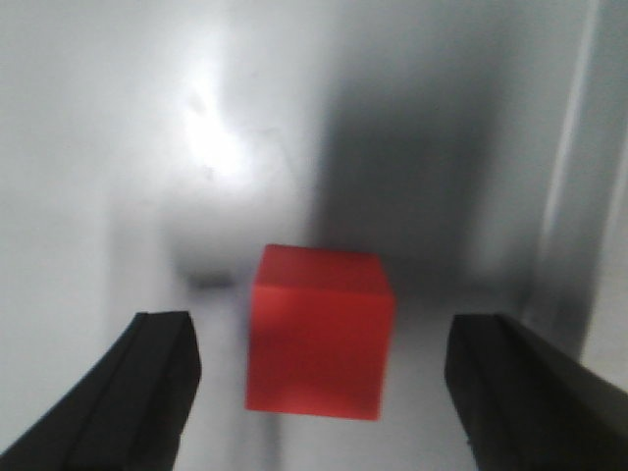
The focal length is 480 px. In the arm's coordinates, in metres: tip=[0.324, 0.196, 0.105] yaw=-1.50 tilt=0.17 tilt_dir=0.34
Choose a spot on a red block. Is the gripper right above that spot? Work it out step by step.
Red block: pixel (324, 303)
Spot straight below the gripper: (315, 336)
Gap right in the image ≈ 0.002 m
Gap up in the image ≈ 0.009 m
Image right, in the arm's axes = (cos(yaw), sin(yaw)) = (cos(-1.50), sin(-1.50)) = (0.071, -0.997)
Image up, in the arm's axes = (-sin(yaw), cos(yaw)) = (0.997, 0.071)
Move = gap right × image right + gap up × image up = 0.002 × (0.071, -0.997) + 0.009 × (0.997, 0.071) = (0.009, -0.001) m
Goal = tip + move = (0.324, 0.196) + (0.009, -0.001) = (0.333, 0.195) m
Length of the move = √(0.009² + (-0.001)²) = 0.009 m
Lined up (within 0.02 m)? 0.009 < 0.02, so yes
